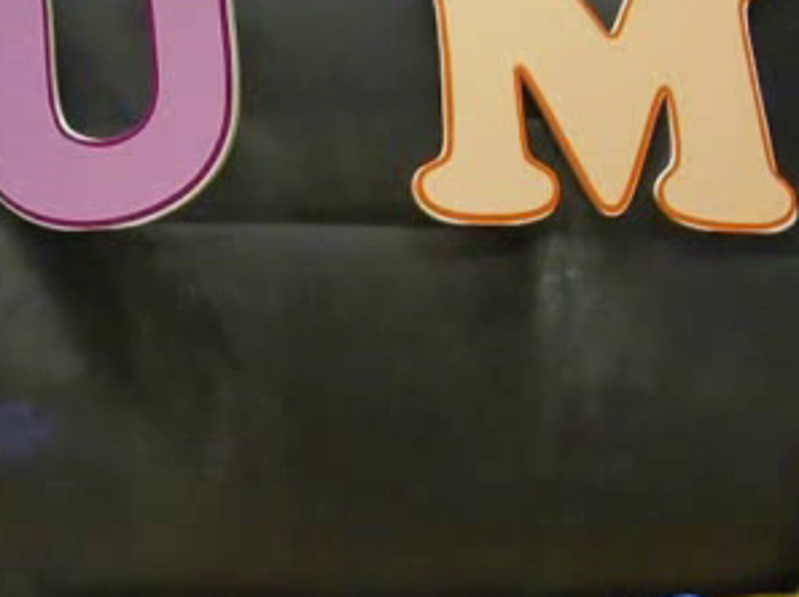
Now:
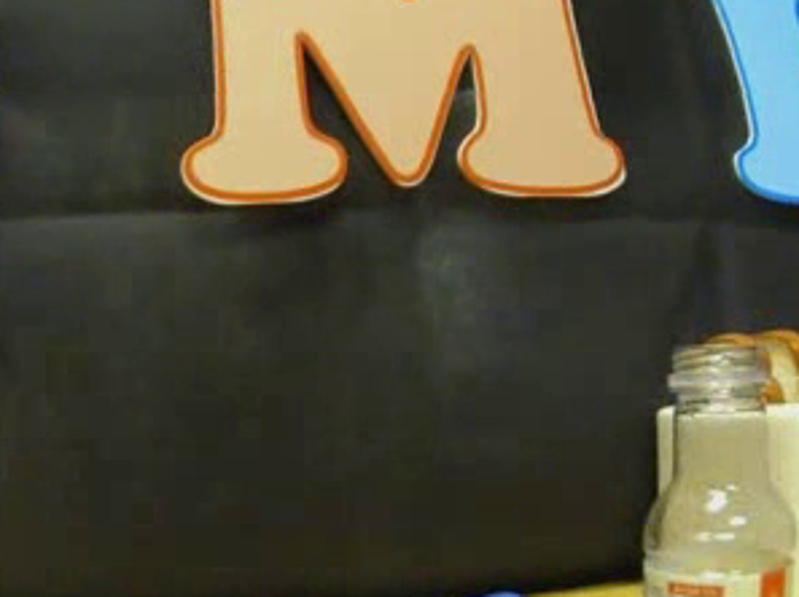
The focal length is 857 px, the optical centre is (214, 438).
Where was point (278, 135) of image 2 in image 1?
[499, 160]
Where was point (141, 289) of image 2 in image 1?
[362, 297]
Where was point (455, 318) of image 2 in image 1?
[644, 340]
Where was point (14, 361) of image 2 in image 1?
[239, 359]
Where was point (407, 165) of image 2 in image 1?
[611, 196]
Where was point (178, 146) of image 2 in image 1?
[407, 165]
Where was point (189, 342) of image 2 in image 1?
[407, 350]
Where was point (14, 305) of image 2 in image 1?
[243, 305]
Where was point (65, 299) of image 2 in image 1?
[293, 303]
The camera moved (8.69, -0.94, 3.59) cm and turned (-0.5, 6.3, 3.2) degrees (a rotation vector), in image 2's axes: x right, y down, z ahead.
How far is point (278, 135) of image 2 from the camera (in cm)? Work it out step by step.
Same point in image 1: (499, 160)
Lens distortion: too large to triangulate
Estimated depth ~ 57.6 cm
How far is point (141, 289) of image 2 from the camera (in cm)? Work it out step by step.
Same point in image 1: (362, 297)
Lens distortion: too large to triangulate
Estimated depth ~ 59.1 cm
